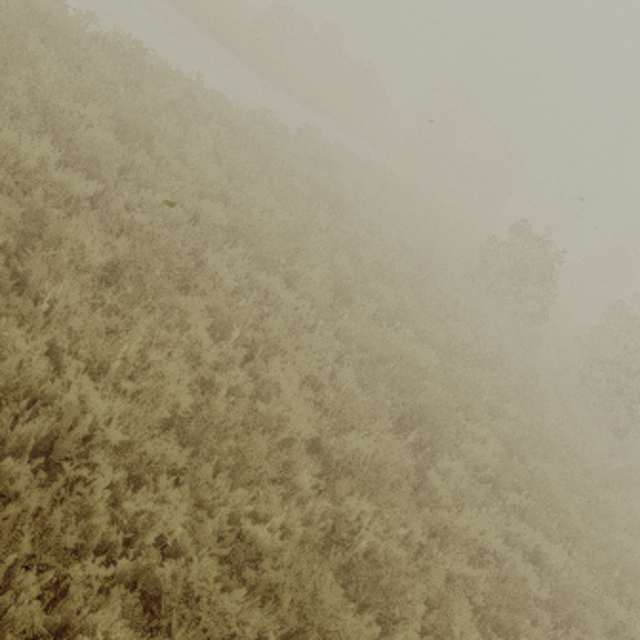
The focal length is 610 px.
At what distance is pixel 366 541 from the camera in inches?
224

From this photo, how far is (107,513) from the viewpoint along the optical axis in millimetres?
4172

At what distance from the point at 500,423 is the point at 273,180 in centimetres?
656

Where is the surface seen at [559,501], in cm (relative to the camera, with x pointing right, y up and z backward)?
(359, -266, -956)

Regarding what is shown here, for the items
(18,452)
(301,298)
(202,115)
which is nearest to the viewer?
(18,452)

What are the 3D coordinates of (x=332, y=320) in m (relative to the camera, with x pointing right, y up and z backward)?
(0.20, 0.04, -9.83)

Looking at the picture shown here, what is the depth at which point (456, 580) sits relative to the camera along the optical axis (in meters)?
6.77

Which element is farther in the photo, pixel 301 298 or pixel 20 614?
pixel 301 298

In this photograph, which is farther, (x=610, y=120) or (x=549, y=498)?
(x=610, y=120)

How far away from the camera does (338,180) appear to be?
54.0ft

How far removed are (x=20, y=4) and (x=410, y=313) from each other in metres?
8.72

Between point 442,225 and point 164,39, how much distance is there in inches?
456

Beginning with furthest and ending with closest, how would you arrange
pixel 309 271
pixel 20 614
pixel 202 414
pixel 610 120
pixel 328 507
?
1. pixel 610 120
2. pixel 309 271
3. pixel 328 507
4. pixel 202 414
5. pixel 20 614

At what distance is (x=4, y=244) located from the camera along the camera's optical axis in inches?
224

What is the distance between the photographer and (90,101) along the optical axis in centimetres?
829

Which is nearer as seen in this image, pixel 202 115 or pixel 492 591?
pixel 492 591

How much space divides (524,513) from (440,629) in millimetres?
3313

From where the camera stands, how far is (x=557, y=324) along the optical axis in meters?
23.4

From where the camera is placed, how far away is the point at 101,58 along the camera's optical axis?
10.5 meters

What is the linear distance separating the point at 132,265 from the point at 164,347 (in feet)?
3.52

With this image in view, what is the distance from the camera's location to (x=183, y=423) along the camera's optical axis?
5623mm
